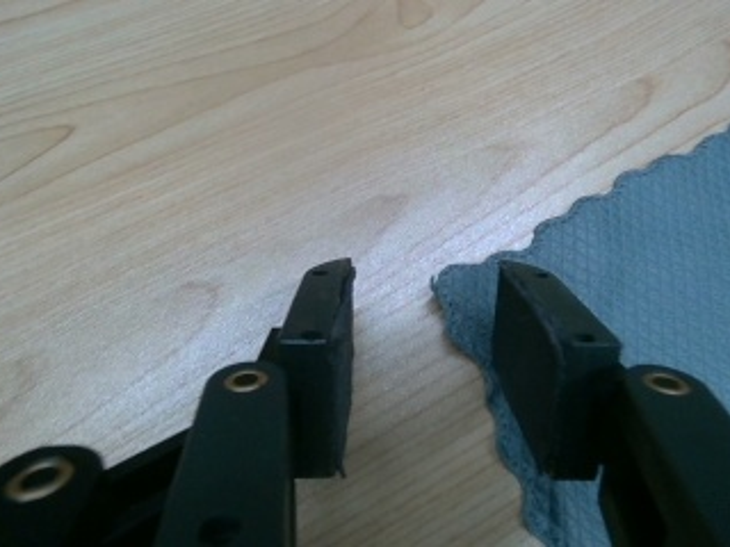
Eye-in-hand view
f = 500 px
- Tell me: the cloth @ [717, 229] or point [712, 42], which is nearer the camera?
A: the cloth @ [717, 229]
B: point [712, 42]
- A
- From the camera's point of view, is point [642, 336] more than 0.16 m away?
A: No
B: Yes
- A
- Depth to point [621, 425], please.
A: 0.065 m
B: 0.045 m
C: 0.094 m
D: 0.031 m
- A
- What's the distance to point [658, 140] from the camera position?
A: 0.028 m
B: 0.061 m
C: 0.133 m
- C
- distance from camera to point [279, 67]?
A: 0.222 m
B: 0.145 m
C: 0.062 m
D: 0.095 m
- B
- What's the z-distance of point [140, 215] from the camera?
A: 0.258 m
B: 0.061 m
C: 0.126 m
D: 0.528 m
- C
